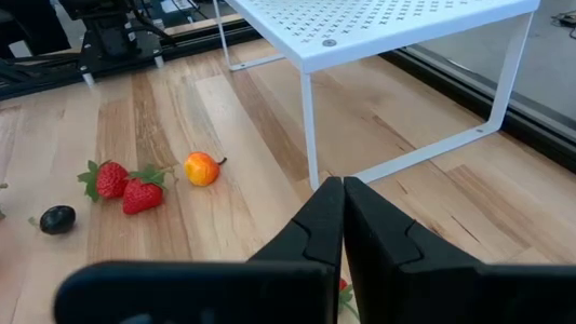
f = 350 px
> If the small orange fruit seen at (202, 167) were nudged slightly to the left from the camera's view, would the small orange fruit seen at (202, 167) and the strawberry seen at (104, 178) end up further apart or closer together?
closer together
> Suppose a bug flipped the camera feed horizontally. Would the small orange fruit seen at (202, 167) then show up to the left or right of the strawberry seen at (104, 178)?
left
